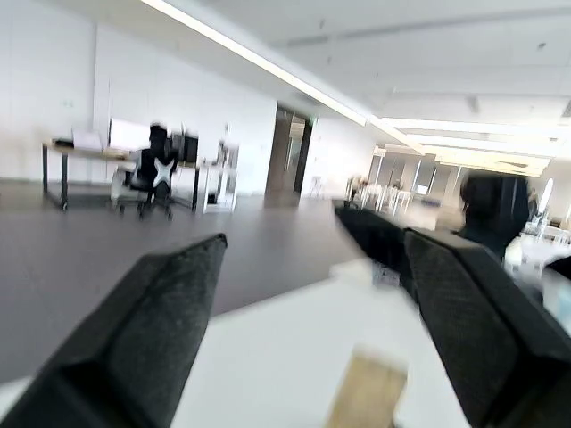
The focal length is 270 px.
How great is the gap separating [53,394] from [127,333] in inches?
0.49

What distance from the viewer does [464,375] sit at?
66 millimetres

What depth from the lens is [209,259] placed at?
0.282ft

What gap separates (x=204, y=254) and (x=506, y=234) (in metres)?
0.223

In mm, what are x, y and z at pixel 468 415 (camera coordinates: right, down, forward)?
(40, 45, 64)

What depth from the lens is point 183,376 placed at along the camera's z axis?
2.81 inches

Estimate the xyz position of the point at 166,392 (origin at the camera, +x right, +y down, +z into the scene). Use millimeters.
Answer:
(-31, 38, 63)

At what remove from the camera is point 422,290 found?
0.281 ft

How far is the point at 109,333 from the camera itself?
0.048m

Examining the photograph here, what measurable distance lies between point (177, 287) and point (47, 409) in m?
0.031

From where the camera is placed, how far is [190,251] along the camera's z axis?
0.075 metres

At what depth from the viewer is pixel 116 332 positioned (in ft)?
0.160

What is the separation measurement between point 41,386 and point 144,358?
17 mm

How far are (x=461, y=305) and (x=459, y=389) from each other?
2.2 cm

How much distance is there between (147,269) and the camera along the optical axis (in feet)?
0.208

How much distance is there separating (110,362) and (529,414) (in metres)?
0.077

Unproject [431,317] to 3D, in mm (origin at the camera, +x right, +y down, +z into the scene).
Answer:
(38, 27, 80)

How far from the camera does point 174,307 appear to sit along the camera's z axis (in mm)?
66
